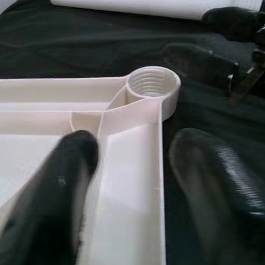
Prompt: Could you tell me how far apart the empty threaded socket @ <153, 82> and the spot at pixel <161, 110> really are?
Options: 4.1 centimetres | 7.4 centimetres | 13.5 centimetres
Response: 4.1 centimetres

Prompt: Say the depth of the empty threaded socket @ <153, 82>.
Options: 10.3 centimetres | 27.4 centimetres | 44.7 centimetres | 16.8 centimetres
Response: 27.4 centimetres

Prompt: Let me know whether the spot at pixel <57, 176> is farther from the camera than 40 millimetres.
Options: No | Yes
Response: Yes

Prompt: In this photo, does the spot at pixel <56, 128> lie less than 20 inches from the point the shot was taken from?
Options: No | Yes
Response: Yes

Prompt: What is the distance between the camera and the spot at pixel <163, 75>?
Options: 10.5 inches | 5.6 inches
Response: 10.5 inches

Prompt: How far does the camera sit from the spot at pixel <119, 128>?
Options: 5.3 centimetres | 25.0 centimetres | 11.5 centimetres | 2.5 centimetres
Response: 25.0 centimetres

